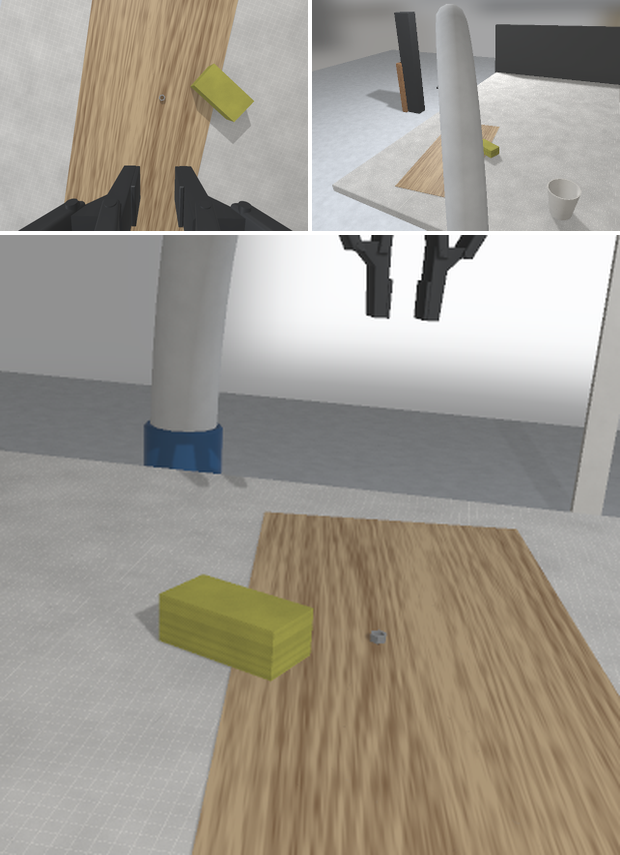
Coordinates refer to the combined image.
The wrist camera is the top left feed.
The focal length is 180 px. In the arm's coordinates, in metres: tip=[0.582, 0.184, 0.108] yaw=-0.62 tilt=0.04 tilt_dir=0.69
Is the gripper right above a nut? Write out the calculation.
Nut: at (163, 95)
Where the gripper would land: (156, 126)
Gap right in the image ≈ 0.012 m
Gap up in the image ≈ 0.053 m
Image right, in the arm's axes = (cos(yaw), sin(yaw)) = (cos(-0.62), sin(-0.62)) = (0.814, -0.581)
Image up, in the arm's axes = (-sin(yaw), cos(yaw)) = (0.581, 0.814)
Move = gap right · image right + gap up · image up = 0.012 · (0.814, -0.581) + 0.053 · (0.581, 0.814) = (0.041, 0.036) m
Goal = tip + move = (0.582, 0.184) + (0.041, 0.036) = (0.623, 0.220) m
Distance to move = √(0.041² + 0.036²) = 0.055 m
Lined up (within 0.02 m)? 0.055 ≥ 0.02, so no
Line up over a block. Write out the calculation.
Block: at (221, 93)
Where the gripper would land: (156, 126)
Gap right in the image ≈ 0.098 m
Gap up in the image ≈ 0.058 m
Image right, in the arm's axes = (cos(yaw), sin(yaw)) = (cos(-0.62), sin(-0.62)) = (0.814, -0.581)
Image up, in the arm's axes = (-sin(yaw), cos(yaw)) = (0.581, 0.814)
Move = gap right · image right + gap up · image up = 0.098 · (0.814, -0.581) + 0.058 · (0.581, 0.814) = (0.113, -0.010) m
Goal = tip + move = (0.582, 0.184) + (0.113, -0.010) = (0.695, 0.174) m
Distance to move = √(0.113² + (-0.010)²) = 0.113 m
Lined up already (within 0.02 m)? 0.113 ≥ 0.02, so no
